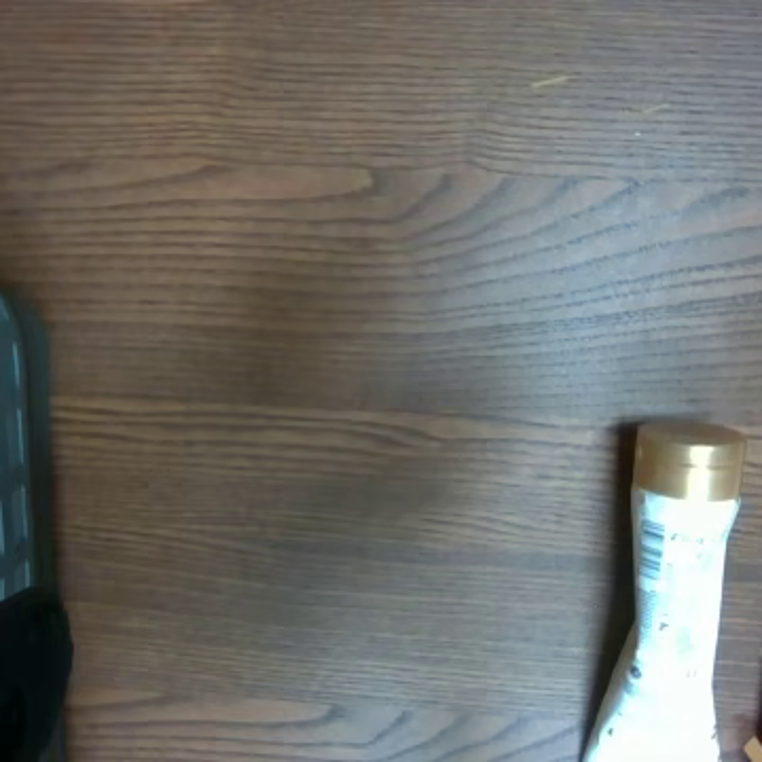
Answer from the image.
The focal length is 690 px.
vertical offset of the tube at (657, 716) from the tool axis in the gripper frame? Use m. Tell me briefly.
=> Shift 0.211 meters down.
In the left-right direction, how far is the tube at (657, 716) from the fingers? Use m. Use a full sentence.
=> The side offset from the fingertips to the tube at (657, 716) works out to 0.111 meters to the right.
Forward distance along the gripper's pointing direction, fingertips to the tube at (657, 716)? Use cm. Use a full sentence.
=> The forward distance from the fingertips along the approach axis to the tube at (657, 716) is 14.9 centimeters.
